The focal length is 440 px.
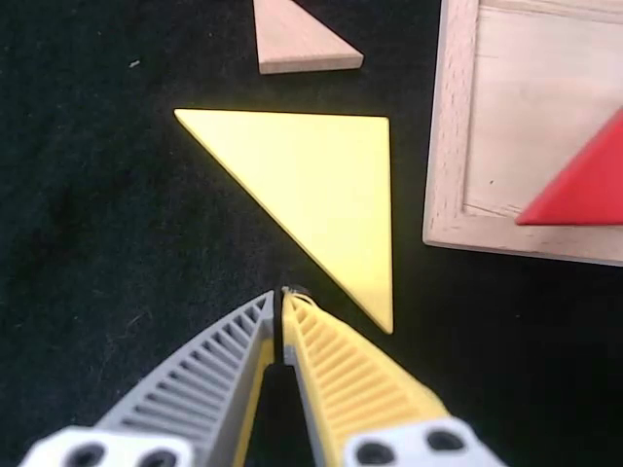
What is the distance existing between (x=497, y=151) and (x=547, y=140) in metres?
0.017

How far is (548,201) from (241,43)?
10.9 cm

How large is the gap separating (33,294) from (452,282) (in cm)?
13.0

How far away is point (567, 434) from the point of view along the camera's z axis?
134 mm

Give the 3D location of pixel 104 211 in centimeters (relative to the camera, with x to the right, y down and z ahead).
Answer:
(-6.2, -0.5, 14.1)

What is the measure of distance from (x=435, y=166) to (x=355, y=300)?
0.162 ft

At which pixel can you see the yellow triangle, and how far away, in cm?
(311, 185), 14.2 cm

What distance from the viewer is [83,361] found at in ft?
0.445

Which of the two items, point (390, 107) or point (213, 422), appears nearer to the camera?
point (213, 422)

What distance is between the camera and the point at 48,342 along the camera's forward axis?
0.136 meters

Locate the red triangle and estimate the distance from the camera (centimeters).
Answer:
(584, 185), 13.5 centimeters

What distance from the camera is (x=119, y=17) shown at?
14.8cm

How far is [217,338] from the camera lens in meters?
0.107

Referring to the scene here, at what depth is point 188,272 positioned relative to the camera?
0.138 m

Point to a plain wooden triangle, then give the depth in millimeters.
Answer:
(297, 44), 147 millimeters

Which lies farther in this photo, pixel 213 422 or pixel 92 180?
pixel 92 180

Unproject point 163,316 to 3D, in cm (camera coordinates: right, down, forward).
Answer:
(-4.2, 2.7, 13.6)

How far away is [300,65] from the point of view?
0.484ft

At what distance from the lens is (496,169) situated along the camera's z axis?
14.3 centimetres
